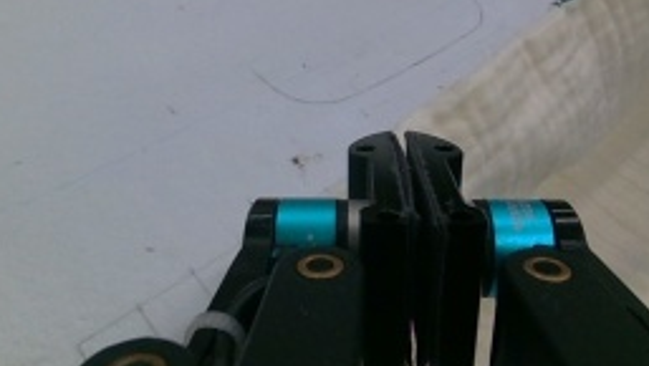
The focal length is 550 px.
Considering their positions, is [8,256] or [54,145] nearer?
[8,256]

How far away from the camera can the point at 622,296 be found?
0.231ft

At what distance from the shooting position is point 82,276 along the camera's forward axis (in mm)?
181

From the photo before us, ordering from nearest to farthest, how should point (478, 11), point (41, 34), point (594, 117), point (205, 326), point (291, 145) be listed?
point (205, 326) < point (594, 117) < point (291, 145) < point (41, 34) < point (478, 11)

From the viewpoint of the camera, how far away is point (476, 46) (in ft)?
0.935

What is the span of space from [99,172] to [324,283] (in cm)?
16.2

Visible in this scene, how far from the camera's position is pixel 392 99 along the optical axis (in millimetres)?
252

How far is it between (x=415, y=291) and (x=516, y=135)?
102 mm

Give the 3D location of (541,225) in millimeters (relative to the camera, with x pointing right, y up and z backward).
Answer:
(33, -7, -83)

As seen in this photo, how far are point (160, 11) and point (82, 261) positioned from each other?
13.9cm

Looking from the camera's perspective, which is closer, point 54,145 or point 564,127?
point 564,127

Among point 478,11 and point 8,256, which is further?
point 478,11

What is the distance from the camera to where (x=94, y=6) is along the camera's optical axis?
265 millimetres

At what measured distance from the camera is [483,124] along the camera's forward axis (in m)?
0.165

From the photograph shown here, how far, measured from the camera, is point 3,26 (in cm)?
24.8

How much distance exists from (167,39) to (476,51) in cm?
15.5

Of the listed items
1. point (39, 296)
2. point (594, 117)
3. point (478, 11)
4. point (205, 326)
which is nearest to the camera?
point (205, 326)

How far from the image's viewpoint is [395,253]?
0.083 m

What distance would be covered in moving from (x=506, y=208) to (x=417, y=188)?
0.61 inches

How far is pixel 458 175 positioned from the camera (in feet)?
0.331

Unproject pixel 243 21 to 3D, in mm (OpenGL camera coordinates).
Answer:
(-40, 81, -273)

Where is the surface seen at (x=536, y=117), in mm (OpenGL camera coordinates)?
(70, 22, -176)

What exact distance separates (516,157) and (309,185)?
80 millimetres
